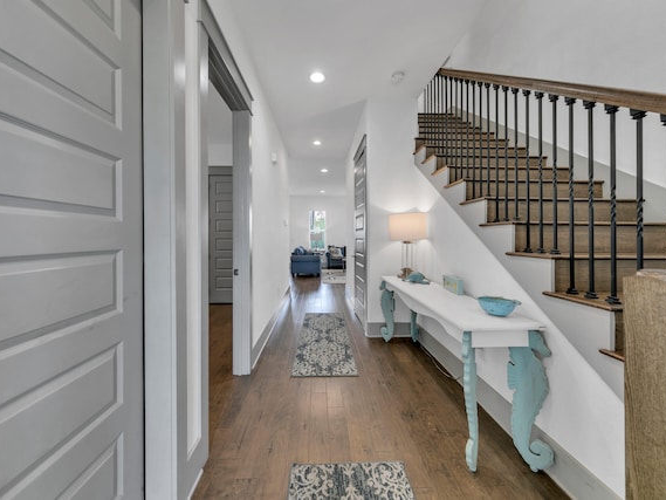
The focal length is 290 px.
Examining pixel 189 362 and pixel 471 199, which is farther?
pixel 471 199

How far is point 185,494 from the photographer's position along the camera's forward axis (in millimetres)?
1189

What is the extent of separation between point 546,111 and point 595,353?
2.41 m

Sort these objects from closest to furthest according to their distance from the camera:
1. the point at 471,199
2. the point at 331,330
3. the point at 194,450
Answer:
the point at 194,450, the point at 471,199, the point at 331,330

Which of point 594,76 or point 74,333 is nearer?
point 74,333

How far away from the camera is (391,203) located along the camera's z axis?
3.36 meters

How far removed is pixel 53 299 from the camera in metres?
0.73

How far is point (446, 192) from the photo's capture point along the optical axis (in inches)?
94.6

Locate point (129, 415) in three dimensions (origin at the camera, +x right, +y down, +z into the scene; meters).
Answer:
(-0.73, 0.59, 1.03)

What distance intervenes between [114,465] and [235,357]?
142 centimetres

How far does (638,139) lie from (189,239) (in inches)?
69.3

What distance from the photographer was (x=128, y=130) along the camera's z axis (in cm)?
101

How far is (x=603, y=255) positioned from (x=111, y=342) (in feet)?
6.65

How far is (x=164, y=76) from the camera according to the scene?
1092mm

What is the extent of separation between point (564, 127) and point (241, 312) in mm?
3041

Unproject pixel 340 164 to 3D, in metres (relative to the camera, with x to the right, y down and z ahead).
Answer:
(0.14, -1.84, 6.32)

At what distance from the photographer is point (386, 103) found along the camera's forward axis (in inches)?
131

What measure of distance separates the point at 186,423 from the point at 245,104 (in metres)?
2.20

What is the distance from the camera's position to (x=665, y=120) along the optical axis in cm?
92

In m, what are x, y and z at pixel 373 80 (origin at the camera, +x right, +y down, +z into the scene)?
(0.41, -1.70, 2.96)

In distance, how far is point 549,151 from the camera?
2.59m

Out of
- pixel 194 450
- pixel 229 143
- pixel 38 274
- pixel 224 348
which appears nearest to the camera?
pixel 38 274

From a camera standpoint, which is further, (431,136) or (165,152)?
(431,136)
